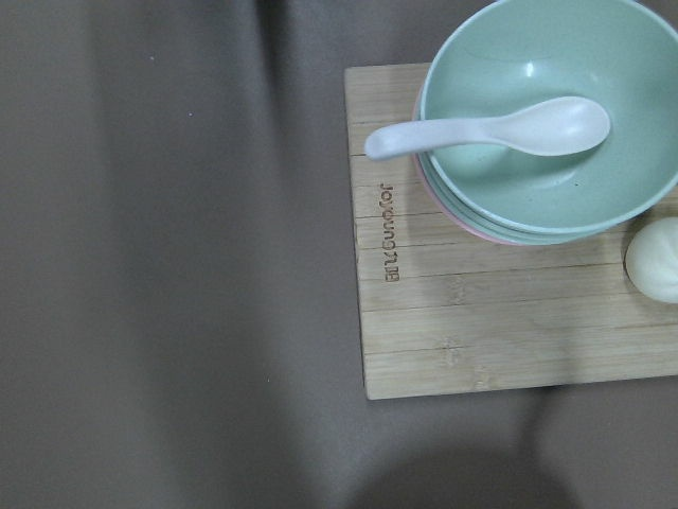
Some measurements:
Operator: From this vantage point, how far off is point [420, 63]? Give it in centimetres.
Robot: 36.1 centimetres
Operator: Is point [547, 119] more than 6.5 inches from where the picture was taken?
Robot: Yes
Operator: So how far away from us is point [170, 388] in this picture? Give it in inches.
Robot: 14.2 inches
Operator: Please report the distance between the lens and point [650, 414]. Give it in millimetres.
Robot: 369 millimetres
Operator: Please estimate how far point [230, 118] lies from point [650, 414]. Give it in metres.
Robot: 0.385 metres
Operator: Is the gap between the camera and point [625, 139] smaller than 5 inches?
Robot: No
